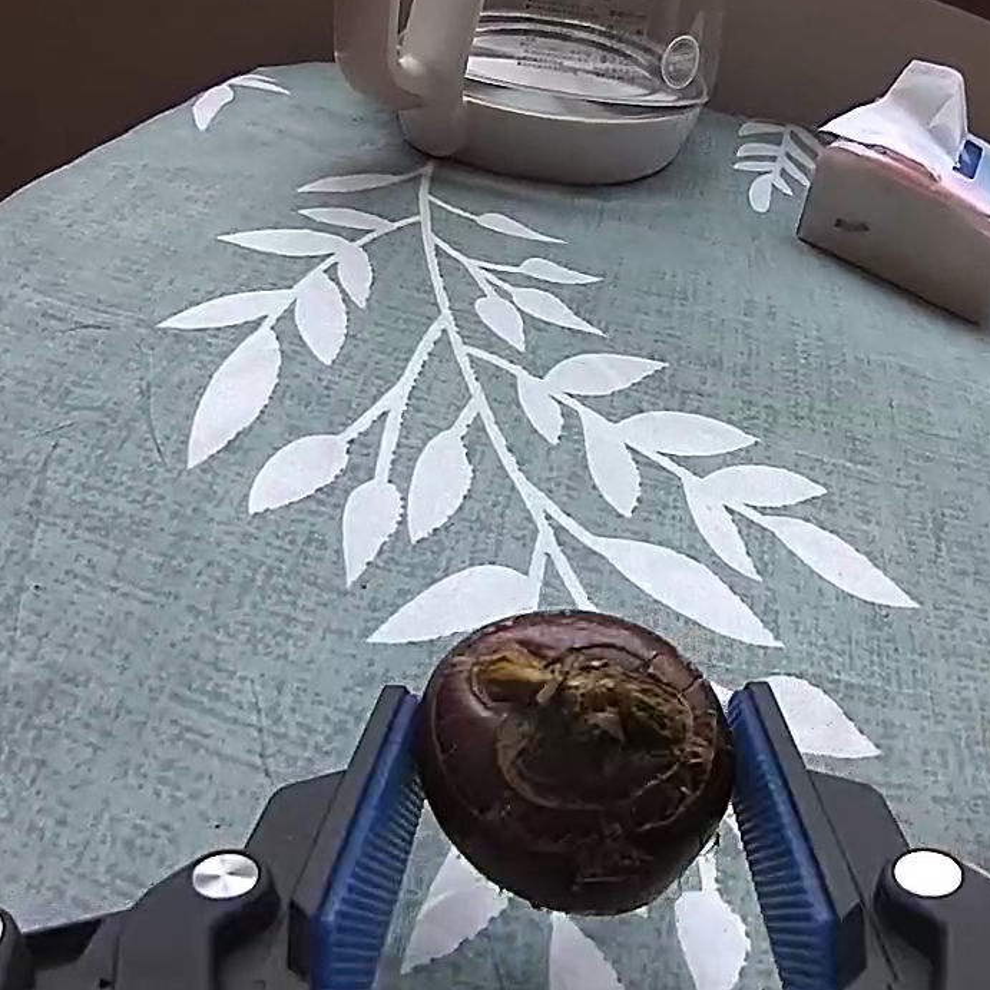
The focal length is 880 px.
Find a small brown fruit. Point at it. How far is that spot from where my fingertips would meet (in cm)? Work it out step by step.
Where the fingertips would meet: pixel (574, 712), depth ≈ 13.1 cm
Small brown fruit: pixel (572, 741), depth ≈ 10.3 cm
Ahead = object depth - fingertip depth = 10.3 - 13.1 = -2.8 cm
Right of the fingertips ≈ 0.0 cm
Down from the fingertips ≈ -0.4 cm
Total distance = √(ahead² + right² + down²) = √((-2.8)² + 0.0² + (-0.4)²) = 2.8 cm
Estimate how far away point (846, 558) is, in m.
0.215
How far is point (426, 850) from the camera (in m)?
0.137
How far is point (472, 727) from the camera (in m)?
0.106
